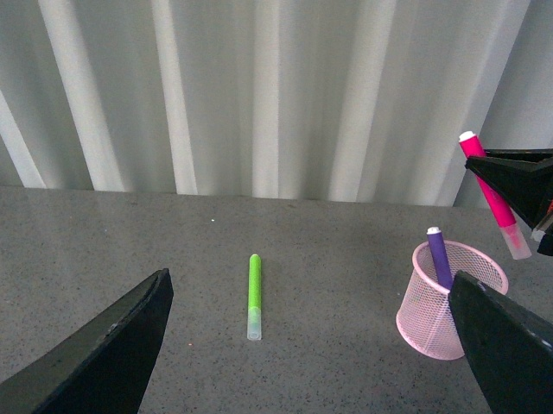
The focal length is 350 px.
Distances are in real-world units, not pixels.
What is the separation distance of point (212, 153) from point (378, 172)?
0.307 metres

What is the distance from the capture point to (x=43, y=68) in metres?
0.569

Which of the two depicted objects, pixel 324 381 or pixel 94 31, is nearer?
pixel 324 381

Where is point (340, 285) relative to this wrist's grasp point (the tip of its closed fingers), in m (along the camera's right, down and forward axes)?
(0.078, 0.078, 0.365)

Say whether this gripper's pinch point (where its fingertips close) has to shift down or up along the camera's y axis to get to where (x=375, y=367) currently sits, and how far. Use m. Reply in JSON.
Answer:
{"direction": "down", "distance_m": 0.144}

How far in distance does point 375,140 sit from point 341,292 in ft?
0.929

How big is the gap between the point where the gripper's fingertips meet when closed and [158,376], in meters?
0.309

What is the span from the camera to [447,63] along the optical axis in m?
0.542

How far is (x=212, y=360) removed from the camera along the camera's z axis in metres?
0.361

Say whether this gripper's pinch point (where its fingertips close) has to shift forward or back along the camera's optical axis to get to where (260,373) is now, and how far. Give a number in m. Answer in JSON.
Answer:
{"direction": "forward", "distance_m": 0.250}

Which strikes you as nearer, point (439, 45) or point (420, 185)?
point (439, 45)

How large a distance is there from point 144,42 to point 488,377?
1.998 ft

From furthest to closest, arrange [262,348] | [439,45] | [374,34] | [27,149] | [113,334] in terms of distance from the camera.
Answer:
[27,149] > [439,45] > [374,34] > [262,348] > [113,334]

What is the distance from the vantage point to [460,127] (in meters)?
0.567

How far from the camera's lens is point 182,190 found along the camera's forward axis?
65.6cm

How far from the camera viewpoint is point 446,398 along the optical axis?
0.338 metres

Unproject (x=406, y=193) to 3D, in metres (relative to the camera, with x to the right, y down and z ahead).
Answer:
(0.259, -0.037, 0.684)

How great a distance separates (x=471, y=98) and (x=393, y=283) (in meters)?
0.321

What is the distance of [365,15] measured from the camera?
49.1 cm

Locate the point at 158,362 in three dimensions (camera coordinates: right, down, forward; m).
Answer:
(-0.123, 0.157, 0.356)

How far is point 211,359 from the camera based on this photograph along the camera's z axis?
36.3 cm

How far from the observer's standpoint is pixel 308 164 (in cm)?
64.9

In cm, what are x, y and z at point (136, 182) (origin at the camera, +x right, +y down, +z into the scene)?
(-27.5, -5.8, 67.4)

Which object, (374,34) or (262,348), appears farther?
(374,34)

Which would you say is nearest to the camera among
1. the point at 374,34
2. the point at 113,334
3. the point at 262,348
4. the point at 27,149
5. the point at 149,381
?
the point at 113,334

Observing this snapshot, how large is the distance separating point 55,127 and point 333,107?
507 mm

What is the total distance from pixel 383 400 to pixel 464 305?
293 mm
